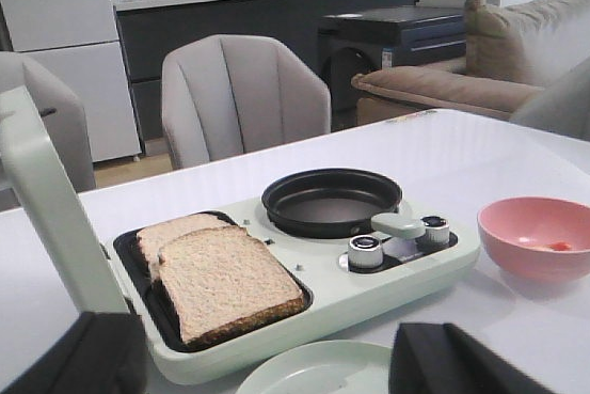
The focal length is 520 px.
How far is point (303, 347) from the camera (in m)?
0.460
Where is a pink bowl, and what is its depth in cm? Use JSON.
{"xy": [520, 229], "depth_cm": 61.2}
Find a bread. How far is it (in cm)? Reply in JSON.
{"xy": [225, 284], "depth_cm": 46.1}
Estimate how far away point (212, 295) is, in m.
0.450
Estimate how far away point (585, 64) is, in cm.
102.2
